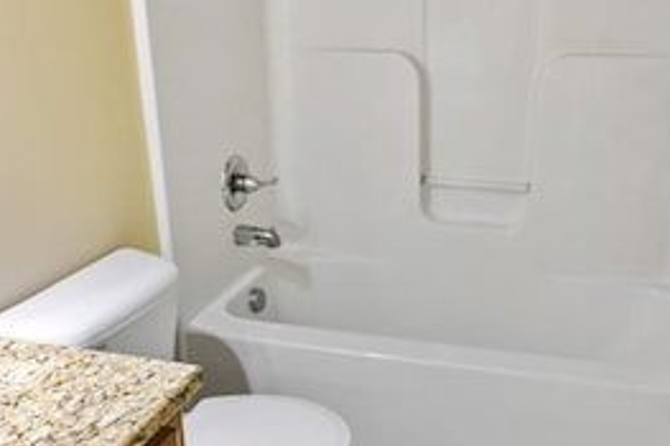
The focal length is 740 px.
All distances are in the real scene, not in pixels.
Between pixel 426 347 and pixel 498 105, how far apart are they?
3.00ft

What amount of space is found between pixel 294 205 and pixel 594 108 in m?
1.13

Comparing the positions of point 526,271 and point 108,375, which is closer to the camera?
point 108,375

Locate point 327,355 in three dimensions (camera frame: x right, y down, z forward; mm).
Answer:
(-15, 368, 2064)

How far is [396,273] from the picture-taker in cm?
272

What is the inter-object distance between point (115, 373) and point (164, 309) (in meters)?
0.68

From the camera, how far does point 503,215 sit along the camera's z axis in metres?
2.60

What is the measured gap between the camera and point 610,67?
7.57 feet

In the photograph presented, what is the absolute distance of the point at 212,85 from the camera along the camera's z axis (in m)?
2.26

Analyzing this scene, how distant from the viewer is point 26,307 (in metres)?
1.52

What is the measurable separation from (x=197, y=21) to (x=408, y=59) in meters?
0.74

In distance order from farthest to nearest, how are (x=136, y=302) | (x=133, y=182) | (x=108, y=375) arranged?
(x=133, y=182) > (x=136, y=302) > (x=108, y=375)

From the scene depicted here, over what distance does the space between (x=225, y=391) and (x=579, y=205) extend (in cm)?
130

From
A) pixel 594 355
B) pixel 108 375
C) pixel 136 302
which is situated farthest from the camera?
pixel 594 355

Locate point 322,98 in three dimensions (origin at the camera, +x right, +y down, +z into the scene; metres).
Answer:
(-0.04, -0.44, 2.64)

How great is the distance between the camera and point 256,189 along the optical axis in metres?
2.51

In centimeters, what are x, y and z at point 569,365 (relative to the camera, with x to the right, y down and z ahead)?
(61, 37, 190)

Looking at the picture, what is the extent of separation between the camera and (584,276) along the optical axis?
2522mm

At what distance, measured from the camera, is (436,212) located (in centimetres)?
267

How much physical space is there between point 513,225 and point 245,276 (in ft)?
3.09

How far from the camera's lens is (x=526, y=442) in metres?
1.93

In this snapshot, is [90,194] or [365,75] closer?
[90,194]

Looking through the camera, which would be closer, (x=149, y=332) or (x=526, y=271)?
(x=149, y=332)
